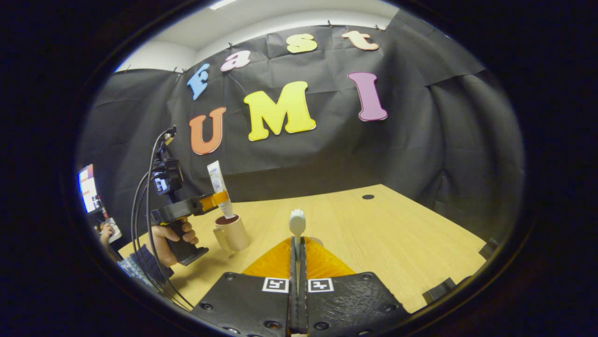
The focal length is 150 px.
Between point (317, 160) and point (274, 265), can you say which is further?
point (317, 160)

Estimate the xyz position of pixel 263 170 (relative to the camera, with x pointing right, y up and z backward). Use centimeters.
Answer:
(-19.4, 1.6, -75.8)

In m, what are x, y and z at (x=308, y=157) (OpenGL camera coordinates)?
(0.034, 0.082, -0.723)

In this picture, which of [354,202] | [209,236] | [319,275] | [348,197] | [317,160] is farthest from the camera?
[317,160]

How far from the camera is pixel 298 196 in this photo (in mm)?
777

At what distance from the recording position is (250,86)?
0.726 m

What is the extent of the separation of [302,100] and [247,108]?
314 millimetres

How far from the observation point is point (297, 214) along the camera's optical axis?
126mm

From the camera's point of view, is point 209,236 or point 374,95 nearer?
point 209,236

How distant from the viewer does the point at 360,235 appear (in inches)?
13.71

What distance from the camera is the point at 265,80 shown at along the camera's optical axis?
2.332ft

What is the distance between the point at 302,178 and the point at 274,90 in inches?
22.82

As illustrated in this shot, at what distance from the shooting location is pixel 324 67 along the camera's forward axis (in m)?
0.643

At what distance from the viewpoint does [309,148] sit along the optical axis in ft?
2.334

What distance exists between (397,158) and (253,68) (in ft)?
3.501

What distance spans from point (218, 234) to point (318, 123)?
657 mm

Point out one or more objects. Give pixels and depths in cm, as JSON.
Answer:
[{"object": "beige cup", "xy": [232, 232], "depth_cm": 32.0}, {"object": "toothbrush", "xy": [297, 223], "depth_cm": 12.6}, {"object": "pale wood desk", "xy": [373, 234], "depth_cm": 33.8}]

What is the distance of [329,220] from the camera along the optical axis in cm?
46.7
